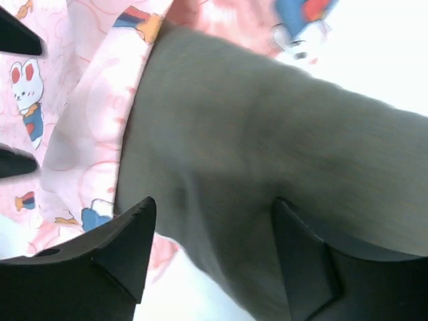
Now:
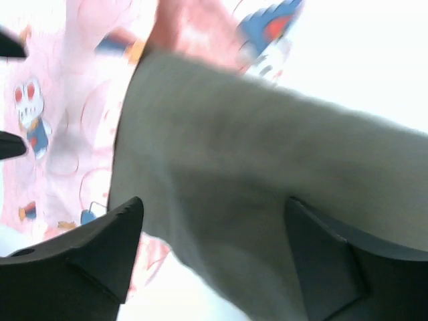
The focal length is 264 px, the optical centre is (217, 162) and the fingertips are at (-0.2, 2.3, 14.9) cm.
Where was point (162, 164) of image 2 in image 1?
[177, 160]
